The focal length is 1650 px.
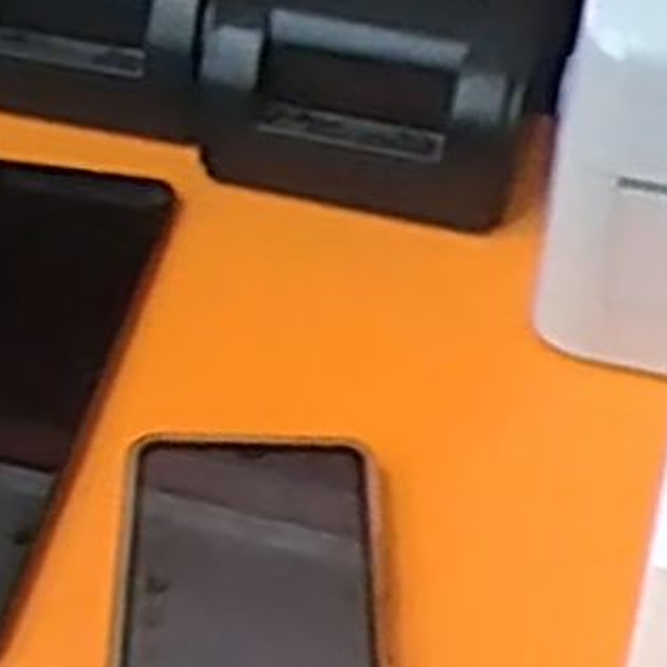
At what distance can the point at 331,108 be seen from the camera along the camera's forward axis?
652 millimetres

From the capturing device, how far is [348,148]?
2.154 ft

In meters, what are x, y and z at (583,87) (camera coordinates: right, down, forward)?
(0.080, -0.079, 0.537)

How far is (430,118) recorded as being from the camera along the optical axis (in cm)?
64.5

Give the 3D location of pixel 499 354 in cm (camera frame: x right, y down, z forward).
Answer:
(6.4, 0.8, 64.6)

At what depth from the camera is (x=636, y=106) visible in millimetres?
532

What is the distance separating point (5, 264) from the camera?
2.799ft

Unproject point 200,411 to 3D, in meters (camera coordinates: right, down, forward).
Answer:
(-0.047, 0.028, 0.589)

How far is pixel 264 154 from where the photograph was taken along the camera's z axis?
2.187ft

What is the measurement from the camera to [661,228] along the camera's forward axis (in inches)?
21.71

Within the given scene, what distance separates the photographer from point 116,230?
0.80m

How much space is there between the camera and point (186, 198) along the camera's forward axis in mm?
675

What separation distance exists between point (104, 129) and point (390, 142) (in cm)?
13.3

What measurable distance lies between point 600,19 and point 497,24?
109mm
